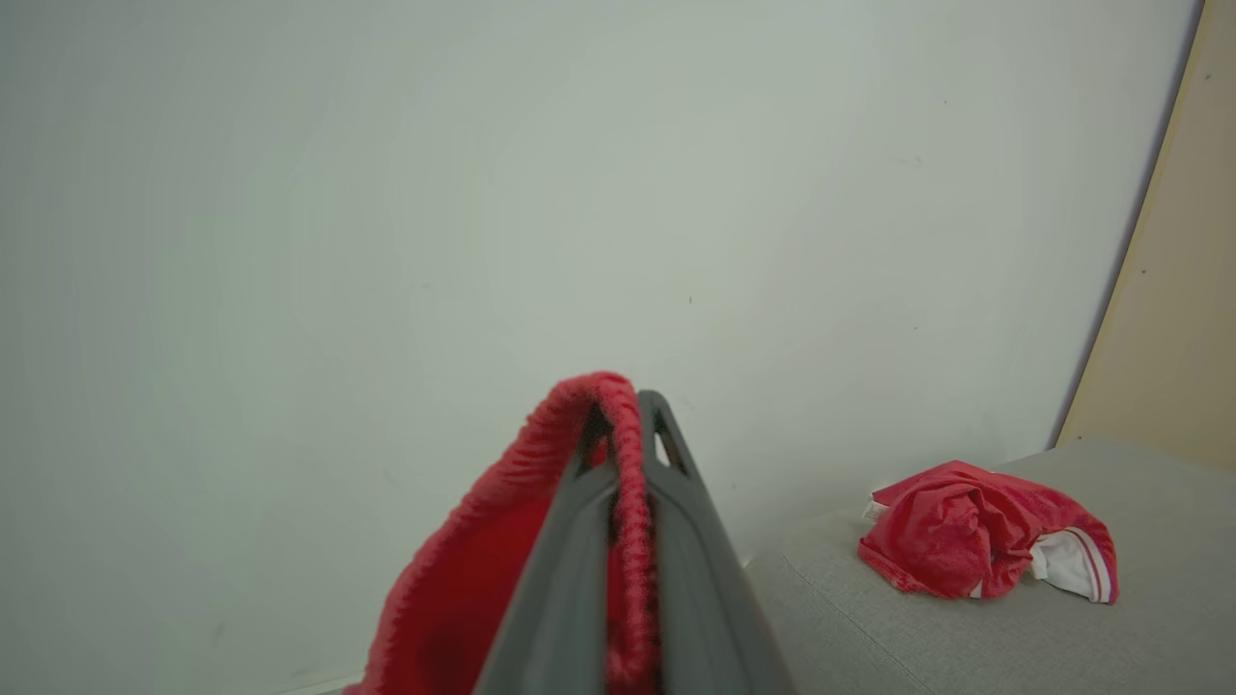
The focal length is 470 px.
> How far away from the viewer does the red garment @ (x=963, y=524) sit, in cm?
46.8 cm or so.
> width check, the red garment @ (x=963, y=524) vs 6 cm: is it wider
yes
